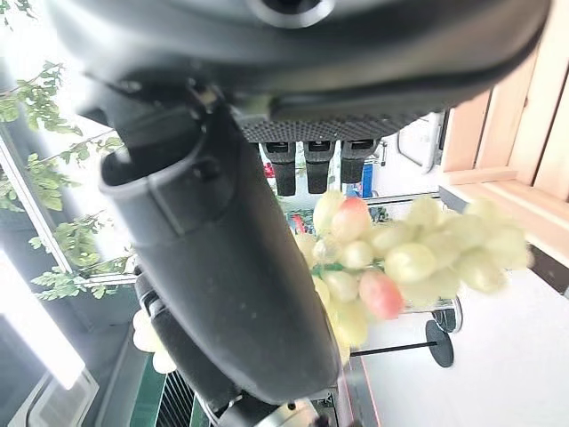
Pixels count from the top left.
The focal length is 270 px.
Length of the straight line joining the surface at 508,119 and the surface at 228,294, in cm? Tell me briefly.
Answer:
roughly 58 cm
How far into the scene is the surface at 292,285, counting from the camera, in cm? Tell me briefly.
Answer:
Looks like 7 cm.
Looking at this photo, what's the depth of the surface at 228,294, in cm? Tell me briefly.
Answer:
Approximately 6 cm.
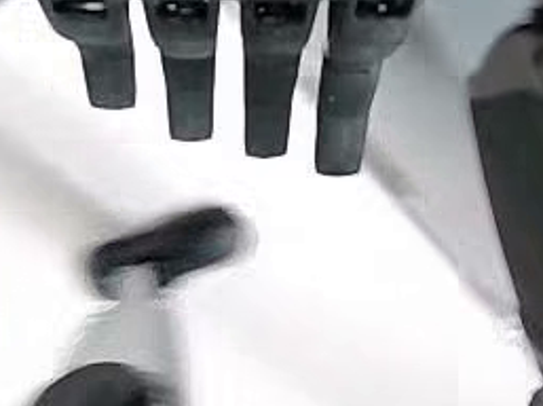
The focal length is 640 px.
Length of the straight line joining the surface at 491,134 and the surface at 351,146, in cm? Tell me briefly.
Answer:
roughly 8 cm
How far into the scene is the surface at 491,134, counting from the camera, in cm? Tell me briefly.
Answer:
Looks like 8 cm.
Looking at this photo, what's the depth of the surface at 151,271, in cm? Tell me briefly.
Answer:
Approximately 55 cm.
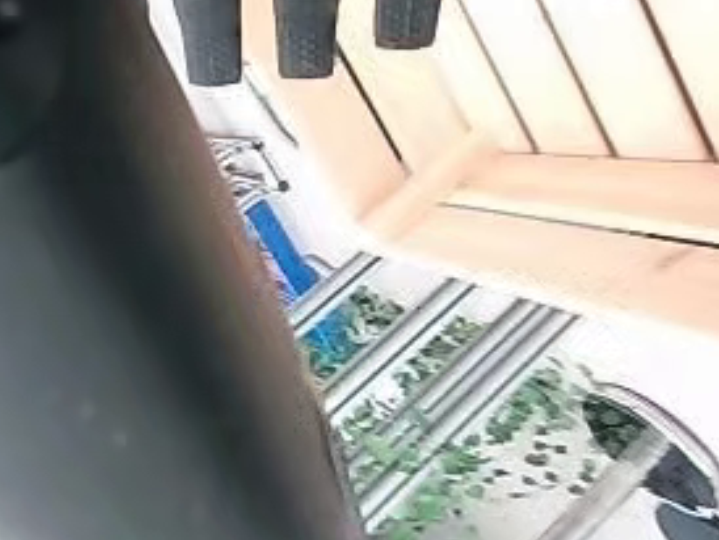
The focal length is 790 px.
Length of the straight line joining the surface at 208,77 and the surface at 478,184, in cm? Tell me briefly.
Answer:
roughly 39 cm
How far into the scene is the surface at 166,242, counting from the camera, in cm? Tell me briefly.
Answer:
Looks like 6 cm.
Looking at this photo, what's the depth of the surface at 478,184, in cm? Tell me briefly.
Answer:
Approximately 55 cm.
